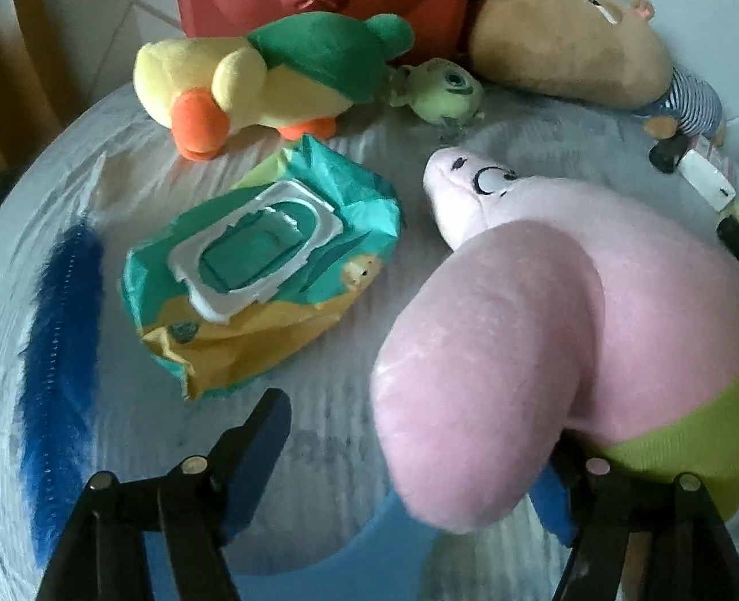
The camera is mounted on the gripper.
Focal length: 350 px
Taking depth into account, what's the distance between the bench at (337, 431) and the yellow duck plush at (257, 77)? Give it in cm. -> About 19.1 centimeters, straight-line.
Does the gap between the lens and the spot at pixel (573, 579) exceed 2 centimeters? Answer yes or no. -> Yes.
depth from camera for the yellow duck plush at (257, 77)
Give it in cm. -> Its depth is about 16.3 centimeters.
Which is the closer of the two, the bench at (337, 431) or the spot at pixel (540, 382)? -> That's the spot at pixel (540, 382).
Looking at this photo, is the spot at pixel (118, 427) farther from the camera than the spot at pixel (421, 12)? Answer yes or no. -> No.
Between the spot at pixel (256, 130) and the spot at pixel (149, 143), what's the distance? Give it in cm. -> Straight line: 10.8 centimeters.
